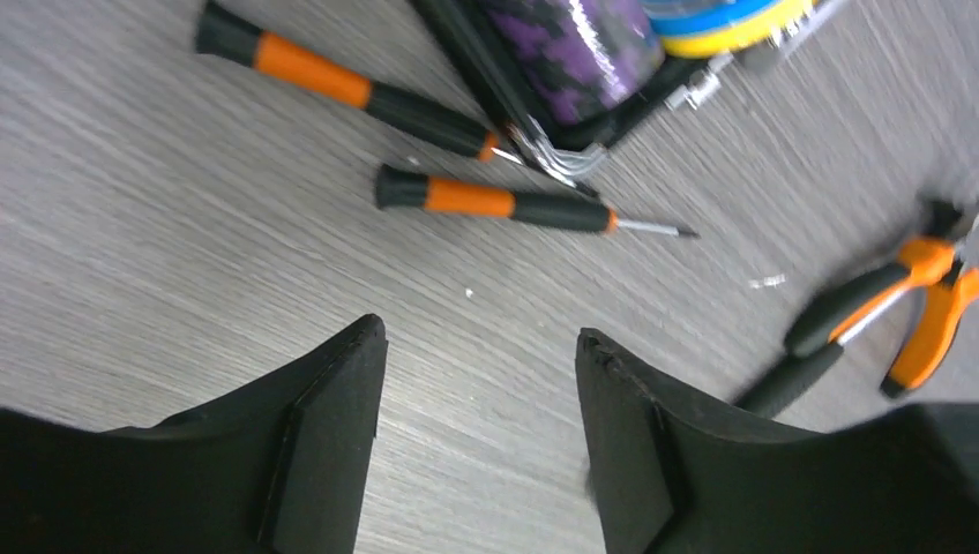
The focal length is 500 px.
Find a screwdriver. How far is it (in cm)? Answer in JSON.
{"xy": [232, 39], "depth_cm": 13.8}
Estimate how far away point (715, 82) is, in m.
0.17
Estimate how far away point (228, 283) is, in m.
0.17
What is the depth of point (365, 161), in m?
0.17
